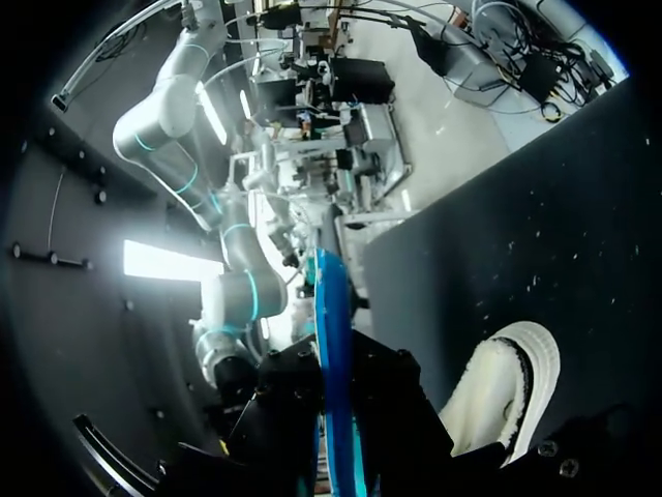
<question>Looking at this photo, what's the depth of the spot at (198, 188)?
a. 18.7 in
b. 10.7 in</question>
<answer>a</answer>
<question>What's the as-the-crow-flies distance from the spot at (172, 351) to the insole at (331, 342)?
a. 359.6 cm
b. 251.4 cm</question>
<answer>a</answer>
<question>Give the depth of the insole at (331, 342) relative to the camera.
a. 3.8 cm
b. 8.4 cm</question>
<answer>b</answer>
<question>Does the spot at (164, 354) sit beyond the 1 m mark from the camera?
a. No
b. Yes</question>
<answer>b</answer>
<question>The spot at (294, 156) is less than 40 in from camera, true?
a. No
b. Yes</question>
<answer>a</answer>
